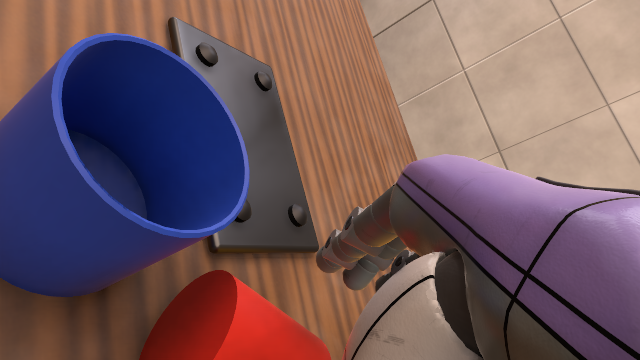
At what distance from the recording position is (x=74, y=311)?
0.170 meters

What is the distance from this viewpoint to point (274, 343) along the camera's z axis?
0.558ft

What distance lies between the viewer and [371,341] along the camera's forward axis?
91 millimetres

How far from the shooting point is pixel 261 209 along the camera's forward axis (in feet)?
0.903

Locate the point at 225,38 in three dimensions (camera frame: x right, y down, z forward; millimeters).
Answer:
(-73, -109, 337)

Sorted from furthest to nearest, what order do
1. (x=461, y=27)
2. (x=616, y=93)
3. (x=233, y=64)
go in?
(x=461, y=27), (x=616, y=93), (x=233, y=64)

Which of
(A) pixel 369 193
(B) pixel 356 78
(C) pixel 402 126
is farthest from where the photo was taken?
(C) pixel 402 126

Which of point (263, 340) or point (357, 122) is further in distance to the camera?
point (357, 122)

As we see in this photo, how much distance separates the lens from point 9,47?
0.630 ft

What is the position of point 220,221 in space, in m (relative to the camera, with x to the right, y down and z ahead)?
(-0.035, 0.015, 0.155)

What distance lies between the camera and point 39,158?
123 mm

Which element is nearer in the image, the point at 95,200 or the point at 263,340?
the point at 95,200

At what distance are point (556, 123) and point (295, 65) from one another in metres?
1.000

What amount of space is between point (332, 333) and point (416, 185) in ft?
0.671

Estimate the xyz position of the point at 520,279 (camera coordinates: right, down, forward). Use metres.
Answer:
(0.031, 0.015, 0.068)

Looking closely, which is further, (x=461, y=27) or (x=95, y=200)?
(x=461, y=27)

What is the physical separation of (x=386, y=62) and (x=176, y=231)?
144.9cm

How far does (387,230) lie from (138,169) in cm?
12.5

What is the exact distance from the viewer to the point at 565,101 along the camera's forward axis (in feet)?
3.829

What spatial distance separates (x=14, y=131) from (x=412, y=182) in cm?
11.9

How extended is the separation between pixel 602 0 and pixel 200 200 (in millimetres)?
1336

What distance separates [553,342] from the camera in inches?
2.31

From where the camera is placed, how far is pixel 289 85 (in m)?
0.391
